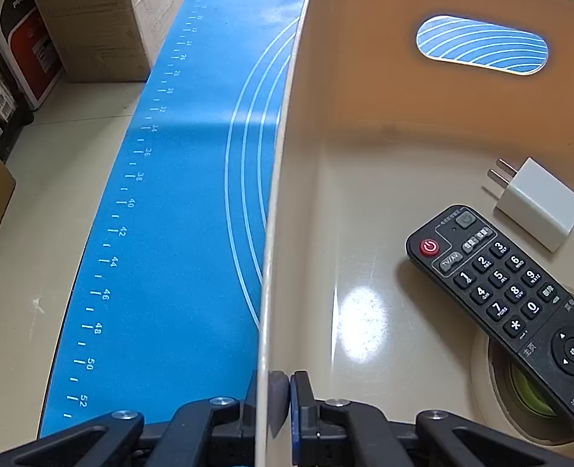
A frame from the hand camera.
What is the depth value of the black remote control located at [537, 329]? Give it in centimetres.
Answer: Estimated at 18.0 cm.
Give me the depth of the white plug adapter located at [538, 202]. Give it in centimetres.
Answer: About 23.2 cm.
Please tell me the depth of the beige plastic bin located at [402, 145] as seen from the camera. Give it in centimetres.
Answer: Roughly 27.7 cm.
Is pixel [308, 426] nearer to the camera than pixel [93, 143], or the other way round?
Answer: Going with pixel [308, 426].
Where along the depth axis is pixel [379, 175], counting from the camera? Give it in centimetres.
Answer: About 26.8 cm.
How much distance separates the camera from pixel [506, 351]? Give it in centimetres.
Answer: It's roughly 18.1 cm from the lens.
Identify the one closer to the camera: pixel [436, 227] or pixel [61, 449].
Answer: pixel [61, 449]
